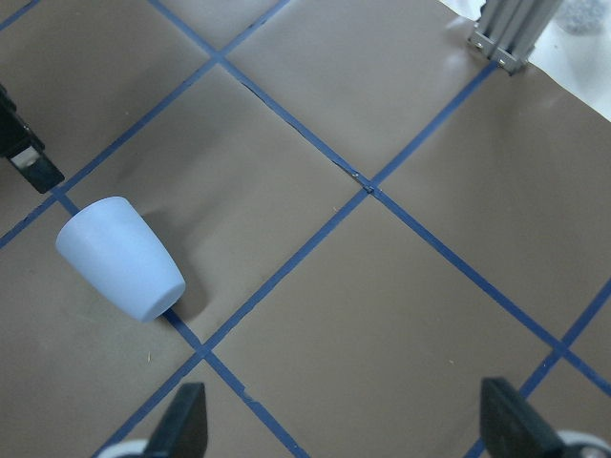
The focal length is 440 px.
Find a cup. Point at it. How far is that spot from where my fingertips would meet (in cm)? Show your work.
Where the fingertips would meet: pixel (340, 390), depth ≈ 16.0 cm
Cup: pixel (107, 240), depth ≈ 39.2 cm
Ahead = object depth - fingertip depth = 39.2 - 16.0 = 23.2 cm
Right of the fingertips ≈ -18.9 cm
Down from the fingertips ≈ -4.9 cm
Total distance = sqrt(ahead^2 + right^2 + down^2) = sqrt(23.2^2 + (-18.9)^2 + (-4.9)^2) = 30.3 cm
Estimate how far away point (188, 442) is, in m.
0.12
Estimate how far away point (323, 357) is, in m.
0.43
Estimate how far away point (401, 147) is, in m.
0.49
